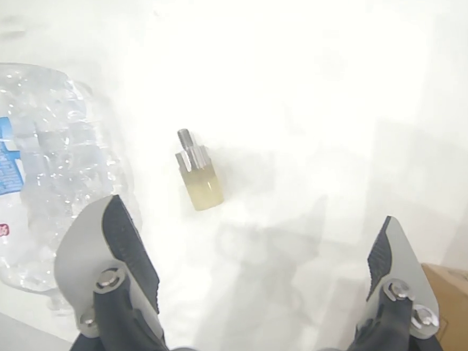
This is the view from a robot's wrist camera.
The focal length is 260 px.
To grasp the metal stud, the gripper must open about 2.5 centimeters.
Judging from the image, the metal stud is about 6.3 centimeters long.
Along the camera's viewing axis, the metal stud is 19.5 centimeters out.
